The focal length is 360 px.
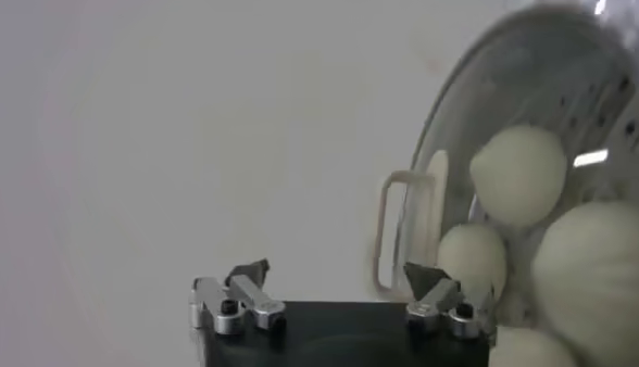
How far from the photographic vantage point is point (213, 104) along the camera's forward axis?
0.559 metres

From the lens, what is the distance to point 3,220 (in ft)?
1.616

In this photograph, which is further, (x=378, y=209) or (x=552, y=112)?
(x=378, y=209)

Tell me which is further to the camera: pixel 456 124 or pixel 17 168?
pixel 17 168

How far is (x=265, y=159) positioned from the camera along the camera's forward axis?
1.813ft

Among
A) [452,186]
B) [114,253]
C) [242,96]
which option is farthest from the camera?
[242,96]

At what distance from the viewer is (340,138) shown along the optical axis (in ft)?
1.866

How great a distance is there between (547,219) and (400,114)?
354 mm

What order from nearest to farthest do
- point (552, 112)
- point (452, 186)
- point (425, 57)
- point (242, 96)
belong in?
point (552, 112) < point (452, 186) < point (242, 96) < point (425, 57)

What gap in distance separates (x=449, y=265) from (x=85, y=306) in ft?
1.567

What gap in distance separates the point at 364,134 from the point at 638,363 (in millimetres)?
439

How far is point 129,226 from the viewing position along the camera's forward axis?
51.3 centimetres

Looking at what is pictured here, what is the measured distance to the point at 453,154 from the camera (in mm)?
339

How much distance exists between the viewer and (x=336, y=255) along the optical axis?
53.5cm

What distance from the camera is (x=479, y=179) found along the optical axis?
28.2 cm

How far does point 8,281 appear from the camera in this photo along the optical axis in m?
0.481

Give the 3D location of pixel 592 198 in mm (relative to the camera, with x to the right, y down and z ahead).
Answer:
(177, 9, 227)

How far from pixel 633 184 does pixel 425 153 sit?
17.0 centimetres

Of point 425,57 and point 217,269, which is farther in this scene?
point 425,57

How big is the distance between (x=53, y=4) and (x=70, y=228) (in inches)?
13.71

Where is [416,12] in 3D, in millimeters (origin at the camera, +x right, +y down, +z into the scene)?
(173, -304, 627)

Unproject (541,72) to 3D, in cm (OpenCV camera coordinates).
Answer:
(16.8, -8.4, 26.5)

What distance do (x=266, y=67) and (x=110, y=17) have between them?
257 mm
